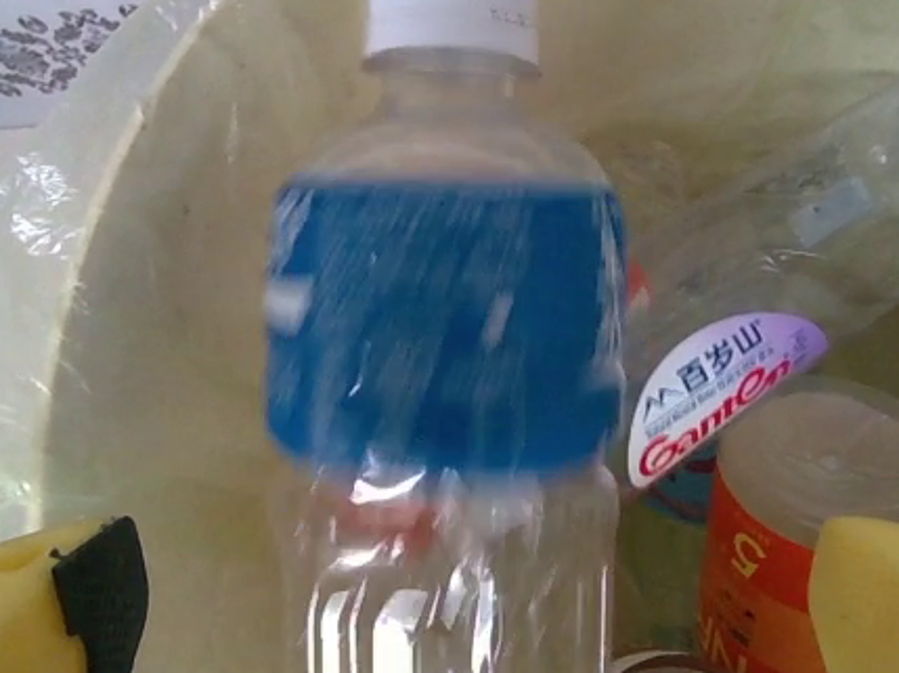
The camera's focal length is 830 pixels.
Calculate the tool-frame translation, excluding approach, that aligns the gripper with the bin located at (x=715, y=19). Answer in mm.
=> 71 mm right, 28 mm up
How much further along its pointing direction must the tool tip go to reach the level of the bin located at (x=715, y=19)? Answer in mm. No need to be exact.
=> approximately 174 mm
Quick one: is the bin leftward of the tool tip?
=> no
